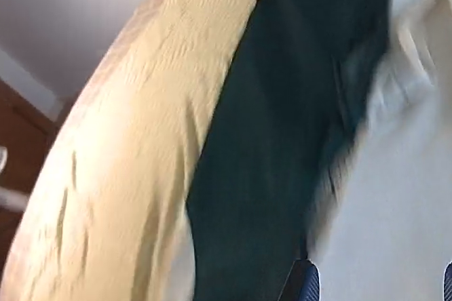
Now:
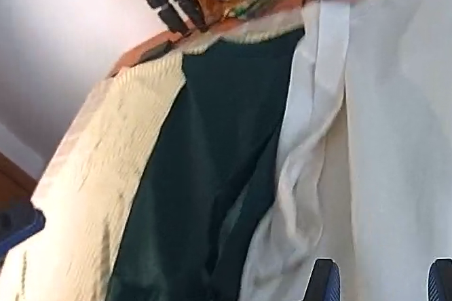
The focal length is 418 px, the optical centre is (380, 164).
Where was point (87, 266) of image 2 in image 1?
[165, 142]
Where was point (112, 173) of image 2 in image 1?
[186, 65]
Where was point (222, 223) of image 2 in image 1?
[336, 79]
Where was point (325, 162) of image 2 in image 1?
[430, 31]
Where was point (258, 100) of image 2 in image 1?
out of view
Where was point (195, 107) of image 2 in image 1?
out of view
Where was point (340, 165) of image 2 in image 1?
[445, 32]
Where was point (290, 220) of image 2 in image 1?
[407, 69]
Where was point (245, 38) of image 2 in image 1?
out of view
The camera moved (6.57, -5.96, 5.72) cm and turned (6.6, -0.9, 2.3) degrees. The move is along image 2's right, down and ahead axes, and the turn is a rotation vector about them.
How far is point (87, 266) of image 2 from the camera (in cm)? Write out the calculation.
Match in image 1: (165, 142)
Lens distortion: too large to triangulate
Depth: about 27.6 cm
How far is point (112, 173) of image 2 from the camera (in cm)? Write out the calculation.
Match in image 1: (186, 65)
Lens distortion: too large to triangulate
Depth: about 34.3 cm
